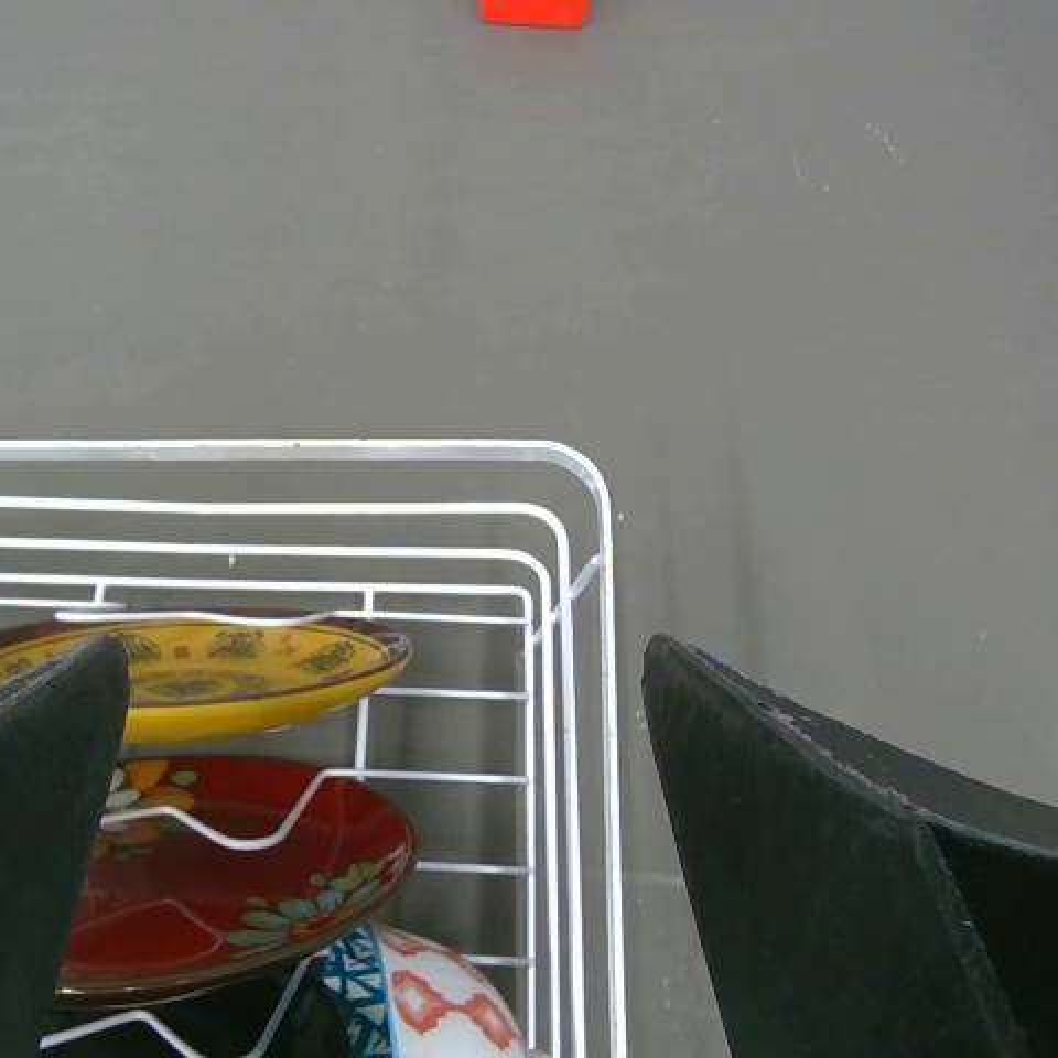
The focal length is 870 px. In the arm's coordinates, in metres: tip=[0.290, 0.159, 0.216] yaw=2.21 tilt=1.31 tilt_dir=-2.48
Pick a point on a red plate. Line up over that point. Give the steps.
Red plate: at (181, 915)
Spot straight below the gripper: (437, 809)
Error right in the picture ≈ -0.061 m
Error up in the picture ≈ -0.040 m
Picture right, in the arm's axes = (cos(yaw), sin(yaw)) = (cos(2.21), sin(2.21)) = (-0.597, 0.803)
Picture up, in the arm's axes = (-sin(yaw), cos(yaw)) = (-0.803, -0.597)
Move = error right * picture right + error up * picture up = -0.061 * (-0.597, 0.803) + (-0.040) * (-0.803, -0.597) = (0.069, -0.025) m
Target = tip + move = (0.290, 0.159) + (0.069, -0.025) = (0.359, 0.134) m
Length of the move = sqrt(0.069^2 + (-0.025)^2) = 0.073 m
Lined up before moving (within 0.02 m)? 0.073 >= 0.02, so no
